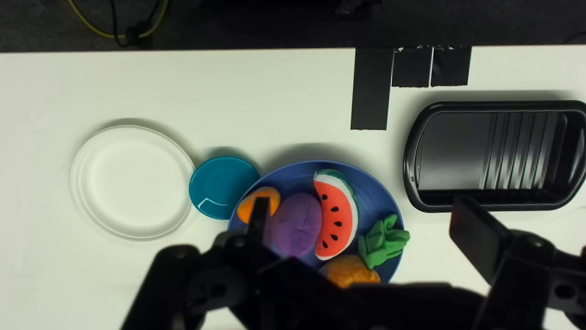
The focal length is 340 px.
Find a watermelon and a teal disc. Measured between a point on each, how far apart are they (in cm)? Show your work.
Watermelon: pixel (332, 220), depth ~ 44.7 cm
Teal disc: pixel (222, 185), depth ~ 47.2 cm
Offset across the image ~ 15.7 cm
Depth offset = 47.2 - 44.7 = 2.5 cm
Distance = sqrt(offset across the image**2 + depth offset**2) = sqrt(15.7**2 + 2.5**2) = 15.9 cm
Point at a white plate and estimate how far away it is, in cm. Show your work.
Location: (133, 183)
Opposite edges: (69, 182), (189, 182)
Size in the image = 189 - 69 = 120 px
Physical size ~ 16.0 cm
Depth = focal length * physical size / size in the image = 340 * 16.0 / 120 = 45.3 cm
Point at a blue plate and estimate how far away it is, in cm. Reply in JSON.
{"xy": [375, 197], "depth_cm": 48.1}
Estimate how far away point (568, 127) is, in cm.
45.8
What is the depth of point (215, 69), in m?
0.438
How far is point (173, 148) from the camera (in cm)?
45.0
